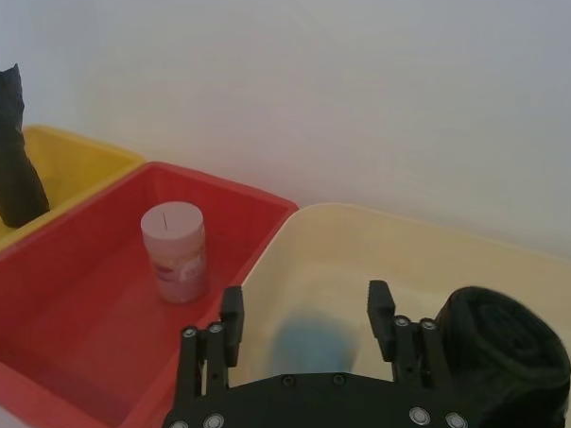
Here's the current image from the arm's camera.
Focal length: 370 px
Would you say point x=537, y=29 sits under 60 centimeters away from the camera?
Yes
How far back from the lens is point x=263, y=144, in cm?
About 42.3 centimeters
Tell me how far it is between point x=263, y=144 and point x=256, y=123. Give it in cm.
About 2.5 centimeters
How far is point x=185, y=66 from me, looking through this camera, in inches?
About 16.1 inches
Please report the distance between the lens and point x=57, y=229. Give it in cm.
About 30.9 centimeters
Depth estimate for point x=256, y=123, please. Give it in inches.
About 16.2 inches
